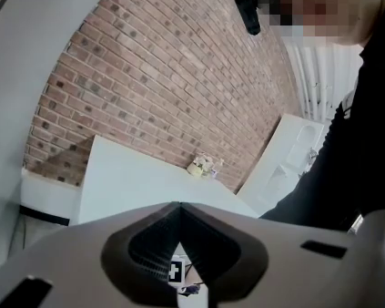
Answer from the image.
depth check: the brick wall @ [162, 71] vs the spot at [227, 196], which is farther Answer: Given the brick wall @ [162, 71] and the spot at [227, 196], the farther one from the lens is the spot at [227, 196].
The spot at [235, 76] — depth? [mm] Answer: Relative to the camera, the spot at [235, 76] sits at a depth of 1002 mm.
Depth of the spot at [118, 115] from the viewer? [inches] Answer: The estimated depth of the spot at [118, 115] from the camera is 26.4 in.
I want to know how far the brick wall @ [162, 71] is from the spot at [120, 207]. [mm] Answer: The segment joining the brick wall @ [162, 71] and the spot at [120, 207] has a length of 713 mm.
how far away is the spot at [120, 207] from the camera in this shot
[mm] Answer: The distance from the camera to the spot at [120, 207] is 355 mm.
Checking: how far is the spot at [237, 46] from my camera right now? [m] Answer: The spot at [237, 46] is at a depth of 0.879 m.
